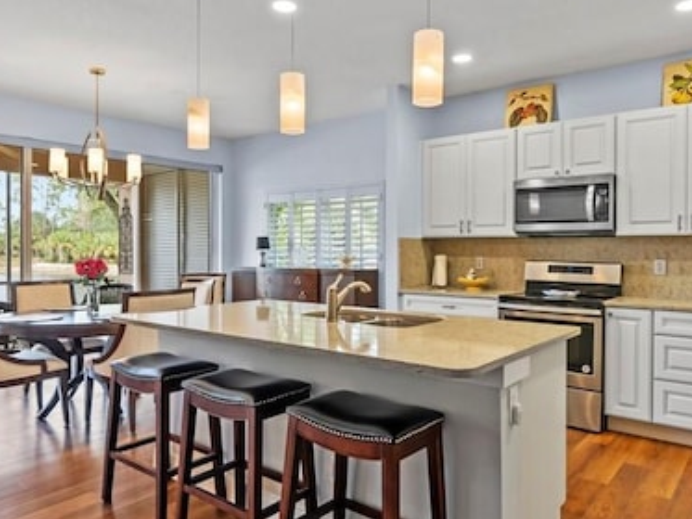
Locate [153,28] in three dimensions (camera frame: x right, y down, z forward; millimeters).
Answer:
(-1206, -1454, 3474)

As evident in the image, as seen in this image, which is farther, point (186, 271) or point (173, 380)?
point (186, 271)

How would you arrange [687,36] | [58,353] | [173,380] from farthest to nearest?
[58,353] → [687,36] → [173,380]

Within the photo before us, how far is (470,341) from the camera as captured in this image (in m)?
2.05

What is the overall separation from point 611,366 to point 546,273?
3.25 feet

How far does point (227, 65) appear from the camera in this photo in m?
4.21

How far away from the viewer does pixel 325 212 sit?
6126mm

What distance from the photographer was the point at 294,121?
261 cm

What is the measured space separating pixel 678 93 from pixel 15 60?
4743mm

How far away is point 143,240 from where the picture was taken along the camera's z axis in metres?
7.05

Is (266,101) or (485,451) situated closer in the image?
(485,451)

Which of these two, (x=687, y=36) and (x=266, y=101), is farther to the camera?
(x=266, y=101)

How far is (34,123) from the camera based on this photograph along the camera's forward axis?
5223mm

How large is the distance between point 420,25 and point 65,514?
3.27 m

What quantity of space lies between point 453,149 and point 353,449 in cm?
341

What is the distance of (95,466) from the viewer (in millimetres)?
3205

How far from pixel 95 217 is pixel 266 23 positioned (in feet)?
11.8

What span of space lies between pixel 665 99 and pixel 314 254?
3713mm

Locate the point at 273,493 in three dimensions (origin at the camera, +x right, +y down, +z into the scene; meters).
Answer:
(-0.33, 1.07, 2.57)

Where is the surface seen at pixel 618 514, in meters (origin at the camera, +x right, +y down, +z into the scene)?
(1.27, 1.19, 2.57)

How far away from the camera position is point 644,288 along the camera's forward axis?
4.05 meters

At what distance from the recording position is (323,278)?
18.5 ft

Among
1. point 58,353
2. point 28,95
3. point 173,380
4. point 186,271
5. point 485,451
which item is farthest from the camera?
point 186,271
